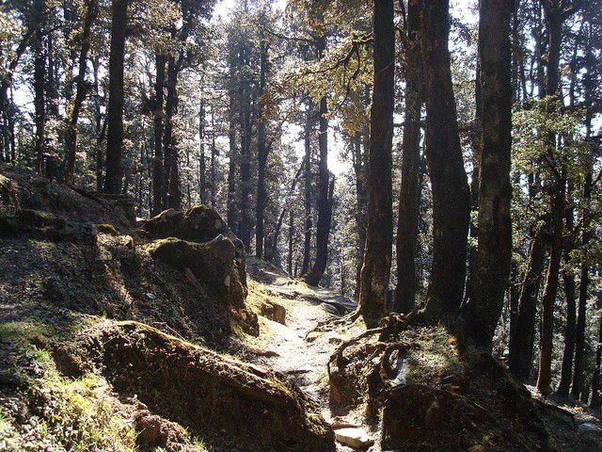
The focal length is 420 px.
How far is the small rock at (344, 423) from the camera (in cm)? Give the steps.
Edges: (331, 426), (357, 424)
Actual size ≈ 31.3 cm
Size in the image = sqrt((357 - 331)^2 + (426 - 424)^2) = 26 px
Depth = focal length * actual size / size in the image = 420 * 31.3 / 26 = 505.6 cm
